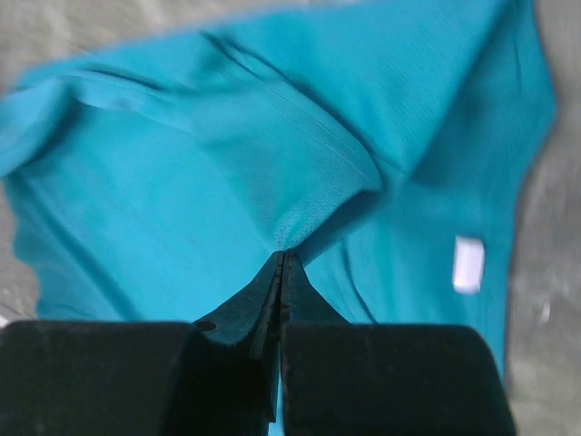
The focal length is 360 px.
So how far away from us is point (308,88) in this picture in inches? No need to be exact.
8
Work out how far point (530,257) is from the camera's viewpoint. (Unit: inches) No need to be exact.
7
Please tell me whether point (58,242) or point (139,67) is farther from the camera.
point (58,242)
is the camera less than 3 in away from point (272,257)
Write 1 for yes and 0 for no.
0
In terms of distance to the camera, which is greater: point (551,308) or point (56,36)?
point (56,36)
